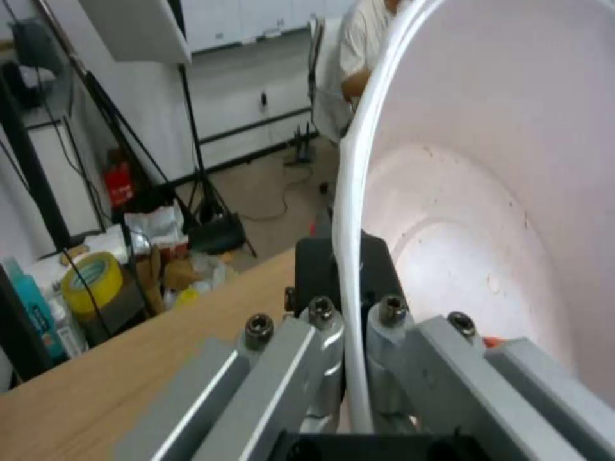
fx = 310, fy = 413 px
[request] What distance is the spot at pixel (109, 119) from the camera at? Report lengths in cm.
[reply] approximately 212.5cm
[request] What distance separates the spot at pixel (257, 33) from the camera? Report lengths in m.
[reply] approximately 2.417m
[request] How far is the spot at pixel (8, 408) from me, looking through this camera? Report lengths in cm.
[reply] approximately 44.9cm
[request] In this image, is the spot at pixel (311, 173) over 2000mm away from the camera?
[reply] yes
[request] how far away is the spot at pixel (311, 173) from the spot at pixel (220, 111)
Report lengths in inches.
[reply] approximately 35.4in
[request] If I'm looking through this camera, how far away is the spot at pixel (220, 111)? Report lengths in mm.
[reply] approximately 2632mm
